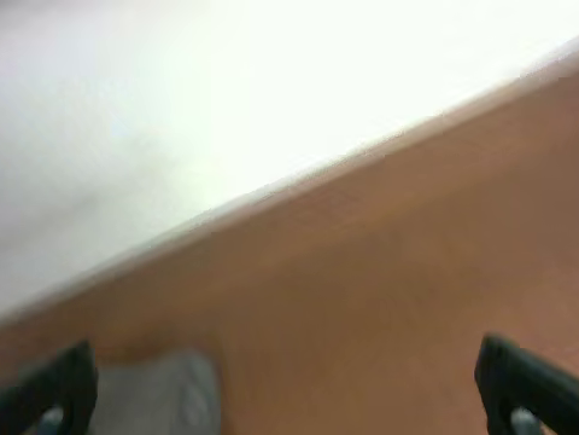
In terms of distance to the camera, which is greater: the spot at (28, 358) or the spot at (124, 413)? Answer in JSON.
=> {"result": "spot at (28, 358)"}
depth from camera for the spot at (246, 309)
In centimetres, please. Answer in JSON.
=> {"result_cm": 53.1}
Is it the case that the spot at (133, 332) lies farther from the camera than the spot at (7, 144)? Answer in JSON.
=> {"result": true}
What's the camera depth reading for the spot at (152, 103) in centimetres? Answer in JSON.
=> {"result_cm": 49.7}
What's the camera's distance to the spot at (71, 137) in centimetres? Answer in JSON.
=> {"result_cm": 49.6}
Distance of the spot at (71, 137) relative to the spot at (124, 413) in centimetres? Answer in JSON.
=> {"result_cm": 35.4}
